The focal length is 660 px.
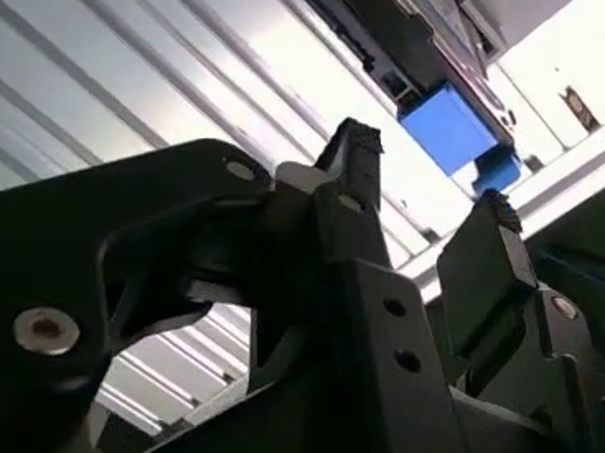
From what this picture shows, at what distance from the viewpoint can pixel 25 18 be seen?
0.367 m

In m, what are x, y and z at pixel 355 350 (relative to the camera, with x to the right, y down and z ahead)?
(0.007, 0.015, 0.081)

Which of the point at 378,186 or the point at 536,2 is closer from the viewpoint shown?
the point at 378,186

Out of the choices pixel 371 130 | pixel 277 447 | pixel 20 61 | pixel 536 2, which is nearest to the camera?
pixel 277 447

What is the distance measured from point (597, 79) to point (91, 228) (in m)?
0.333

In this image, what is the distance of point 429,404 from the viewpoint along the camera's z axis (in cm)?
7.6

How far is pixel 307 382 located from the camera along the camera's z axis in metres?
0.084

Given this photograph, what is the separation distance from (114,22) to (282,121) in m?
0.104

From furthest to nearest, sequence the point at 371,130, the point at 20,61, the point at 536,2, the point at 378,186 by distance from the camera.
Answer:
1. the point at 20,61
2. the point at 536,2
3. the point at 371,130
4. the point at 378,186

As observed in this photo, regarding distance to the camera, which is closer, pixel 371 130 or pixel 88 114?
pixel 371 130

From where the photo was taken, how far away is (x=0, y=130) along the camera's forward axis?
1.336 ft

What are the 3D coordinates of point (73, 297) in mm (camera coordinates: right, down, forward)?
(-26, 8, 77)

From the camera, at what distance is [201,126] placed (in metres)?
0.391

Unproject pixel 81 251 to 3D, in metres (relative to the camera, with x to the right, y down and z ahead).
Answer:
(-0.027, 0.003, 0.083)

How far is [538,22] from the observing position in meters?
0.326

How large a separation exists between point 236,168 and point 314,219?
1.6 centimetres

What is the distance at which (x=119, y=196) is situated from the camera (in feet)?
0.313

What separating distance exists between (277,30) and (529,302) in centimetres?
26.8

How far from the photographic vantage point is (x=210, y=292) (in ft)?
0.357

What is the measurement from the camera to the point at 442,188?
1.303 ft

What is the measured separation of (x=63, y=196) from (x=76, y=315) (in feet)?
0.073

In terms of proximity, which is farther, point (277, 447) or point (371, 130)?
point (371, 130)

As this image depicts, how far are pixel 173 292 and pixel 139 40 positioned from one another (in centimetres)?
29.1
